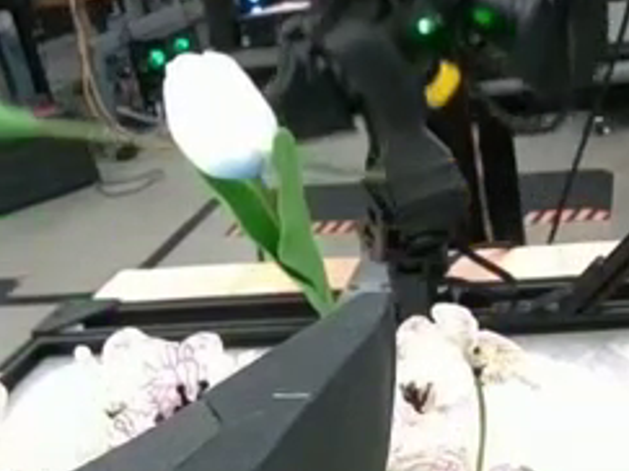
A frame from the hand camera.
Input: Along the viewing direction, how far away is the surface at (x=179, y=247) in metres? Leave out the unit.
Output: 3.59
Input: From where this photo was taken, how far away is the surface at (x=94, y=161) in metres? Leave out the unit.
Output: 4.61
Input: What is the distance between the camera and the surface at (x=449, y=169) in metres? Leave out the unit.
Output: 0.69
